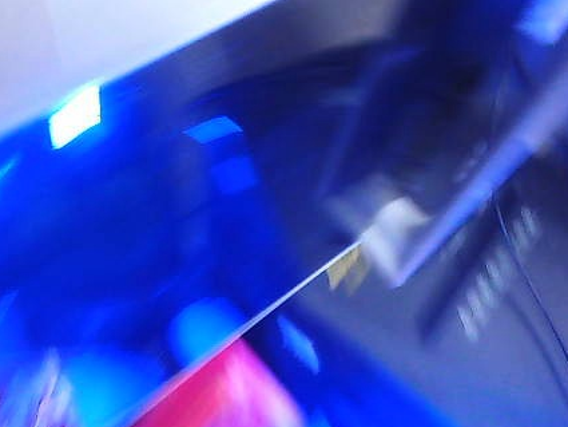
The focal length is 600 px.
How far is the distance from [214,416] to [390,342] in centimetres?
19.5

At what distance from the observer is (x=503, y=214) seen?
0.696 metres

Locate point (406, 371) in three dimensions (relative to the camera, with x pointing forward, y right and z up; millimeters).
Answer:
(601, 121, -155)

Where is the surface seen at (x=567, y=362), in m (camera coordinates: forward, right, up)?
(0.630, 0.288, -0.151)

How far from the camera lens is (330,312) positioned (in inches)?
24.31

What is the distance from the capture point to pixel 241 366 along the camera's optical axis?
536 millimetres

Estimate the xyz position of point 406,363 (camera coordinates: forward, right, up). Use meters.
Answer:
(0.604, 0.121, -0.148)

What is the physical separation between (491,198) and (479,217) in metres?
0.031

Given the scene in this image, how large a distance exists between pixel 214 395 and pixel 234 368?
0.093ft

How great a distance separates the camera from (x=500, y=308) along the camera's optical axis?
25.33 inches

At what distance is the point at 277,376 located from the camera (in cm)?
73.5

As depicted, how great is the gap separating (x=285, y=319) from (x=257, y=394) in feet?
0.340

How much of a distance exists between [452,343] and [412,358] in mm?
46

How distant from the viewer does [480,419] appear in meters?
0.592

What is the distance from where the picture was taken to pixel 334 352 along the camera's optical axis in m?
0.625

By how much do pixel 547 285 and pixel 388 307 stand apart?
18.1 centimetres

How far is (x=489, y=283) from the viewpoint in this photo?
65.4 centimetres

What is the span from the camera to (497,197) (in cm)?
70.5
